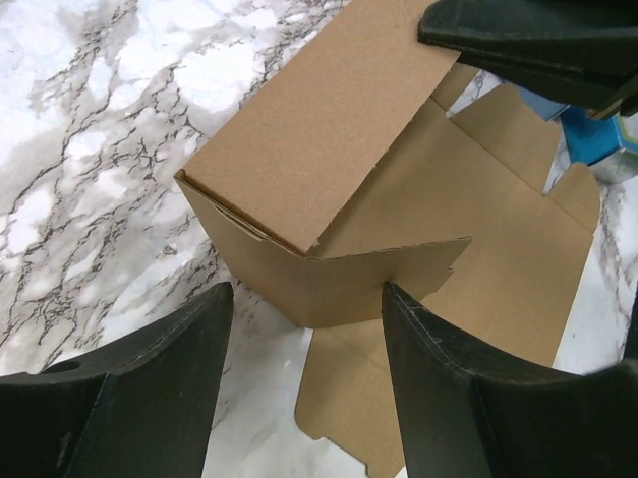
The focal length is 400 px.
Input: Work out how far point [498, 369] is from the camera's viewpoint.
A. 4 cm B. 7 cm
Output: B.
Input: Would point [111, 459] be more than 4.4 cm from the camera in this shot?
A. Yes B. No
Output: A.
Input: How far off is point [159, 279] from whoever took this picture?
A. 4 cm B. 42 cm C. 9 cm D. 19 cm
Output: D.
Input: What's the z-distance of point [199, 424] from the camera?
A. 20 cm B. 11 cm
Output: B.
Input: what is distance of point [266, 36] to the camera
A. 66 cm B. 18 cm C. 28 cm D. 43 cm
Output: C.
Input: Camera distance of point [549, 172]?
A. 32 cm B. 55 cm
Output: A.
